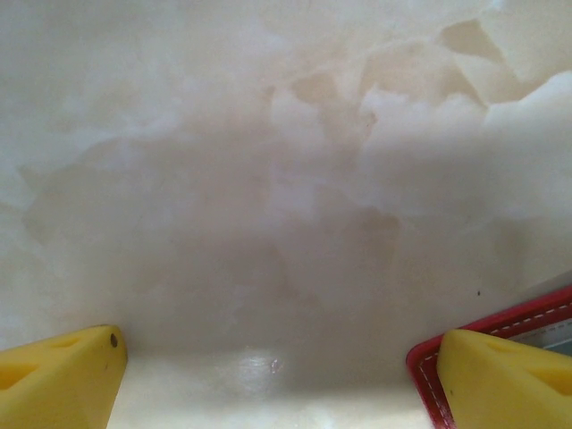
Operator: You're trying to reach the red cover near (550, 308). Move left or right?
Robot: right
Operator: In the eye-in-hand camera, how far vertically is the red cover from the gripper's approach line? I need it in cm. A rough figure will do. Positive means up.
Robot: 1
